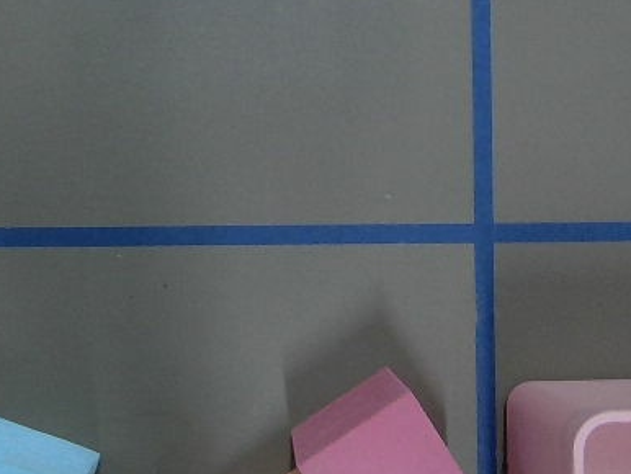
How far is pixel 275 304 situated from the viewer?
0.399 m

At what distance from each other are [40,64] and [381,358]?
23.9cm

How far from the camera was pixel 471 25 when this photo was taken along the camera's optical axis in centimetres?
40.9

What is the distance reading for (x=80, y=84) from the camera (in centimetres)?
39.0

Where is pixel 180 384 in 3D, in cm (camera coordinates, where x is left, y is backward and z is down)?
(7.1, -39.5, 7.8)

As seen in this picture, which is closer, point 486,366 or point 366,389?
point 366,389

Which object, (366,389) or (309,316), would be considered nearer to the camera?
(366,389)

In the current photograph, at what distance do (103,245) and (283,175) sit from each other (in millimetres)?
102

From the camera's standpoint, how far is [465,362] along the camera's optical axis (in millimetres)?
408

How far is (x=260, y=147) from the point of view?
39.9 centimetres

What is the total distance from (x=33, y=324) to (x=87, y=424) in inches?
2.34

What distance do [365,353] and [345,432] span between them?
0.283 feet

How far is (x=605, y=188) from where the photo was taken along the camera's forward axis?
0.416 meters

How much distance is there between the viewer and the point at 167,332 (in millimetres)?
394

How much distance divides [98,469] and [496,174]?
26.1cm

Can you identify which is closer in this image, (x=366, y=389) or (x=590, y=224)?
(x=366, y=389)

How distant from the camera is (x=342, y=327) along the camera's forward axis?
402 millimetres

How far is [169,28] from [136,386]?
19.0cm

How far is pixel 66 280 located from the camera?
39.0cm

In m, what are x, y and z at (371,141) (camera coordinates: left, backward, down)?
(-0.030, -0.404, -0.051)

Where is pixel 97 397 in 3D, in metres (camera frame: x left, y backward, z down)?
(0.114, -0.391, 0.084)
